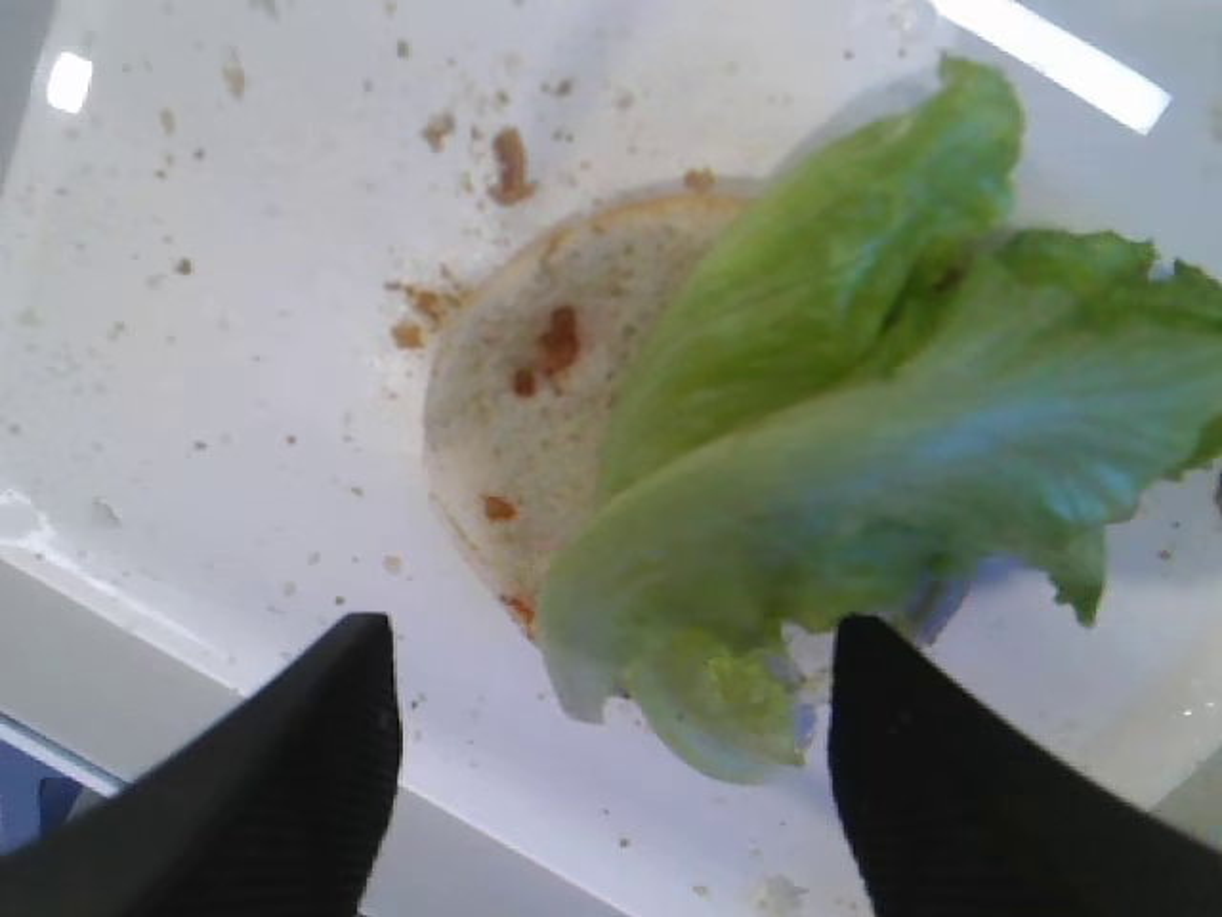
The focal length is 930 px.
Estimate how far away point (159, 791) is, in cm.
7.9
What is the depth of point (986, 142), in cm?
11.4
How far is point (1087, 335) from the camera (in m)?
0.121
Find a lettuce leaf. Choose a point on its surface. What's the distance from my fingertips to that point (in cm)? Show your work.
Where the fingertips would meet: pixel (614, 687), depth ≈ 11.9 cm
Lettuce leaf: pixel (787, 304), depth ≈ 11.9 cm
Ahead = object depth − fingertip depth = 11.9 − 11.9 = 0.0 cm
Right of the fingertips ≈ 2.2 cm
Down from the fingertips ≈ -4.9 cm
Straight-line distance = √(ahead² + right² + down²) = √(0.0² + 2.2² + (-4.9)²) = 5.4 cm
